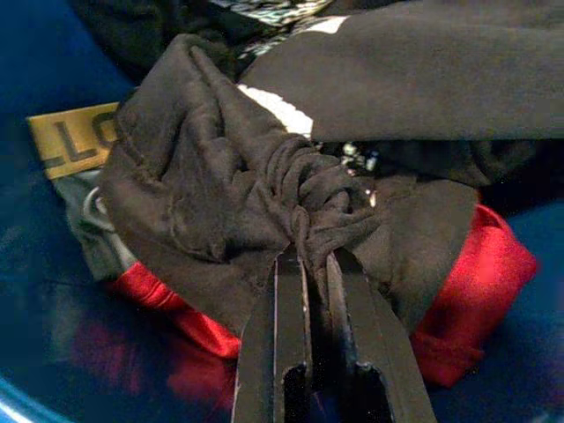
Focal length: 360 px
### pixel (x=119, y=255) further than 9.7 centimetres from cam
(yes/no)
Yes.

### how far behind pixel (x=295, y=381), depth-wise, is pixel (x=300, y=45)? Measure in cm. No need to be exact. Write numbers in words.
Ten centimetres.

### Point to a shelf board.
No shelf board visible.

